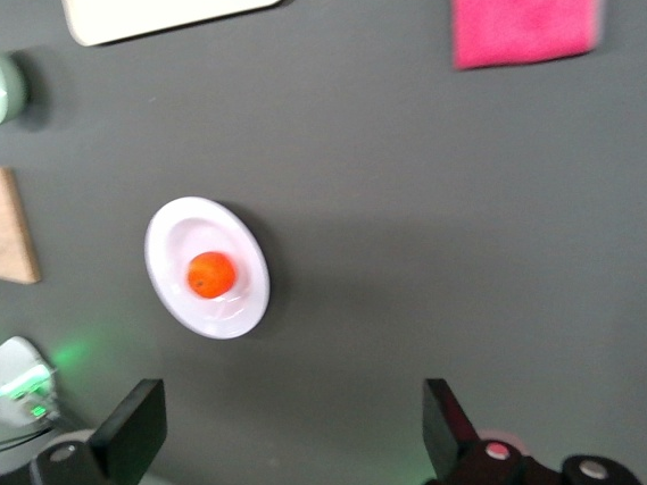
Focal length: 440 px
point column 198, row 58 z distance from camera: 57 centimeters.
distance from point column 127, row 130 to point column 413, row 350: 53 centimeters.
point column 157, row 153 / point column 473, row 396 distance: 55 centimeters.
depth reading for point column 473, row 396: 54 centimeters.
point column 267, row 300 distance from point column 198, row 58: 35 centimeters.
